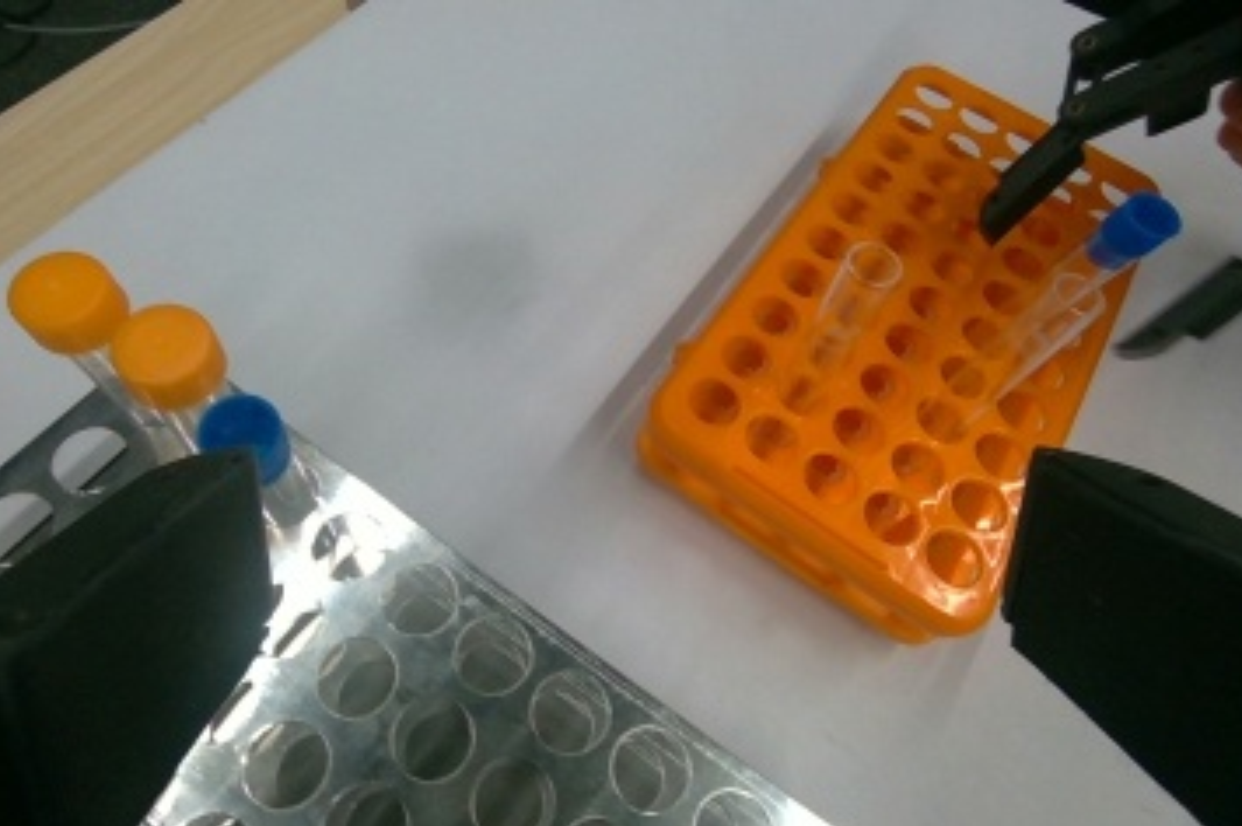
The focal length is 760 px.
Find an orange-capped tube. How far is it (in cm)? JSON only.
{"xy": [166, 344], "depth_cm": 15.8}
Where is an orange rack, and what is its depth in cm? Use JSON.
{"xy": [862, 484], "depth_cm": 24.7}
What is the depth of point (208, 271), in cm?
31.8
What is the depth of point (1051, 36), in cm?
44.6
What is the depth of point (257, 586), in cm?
8.5
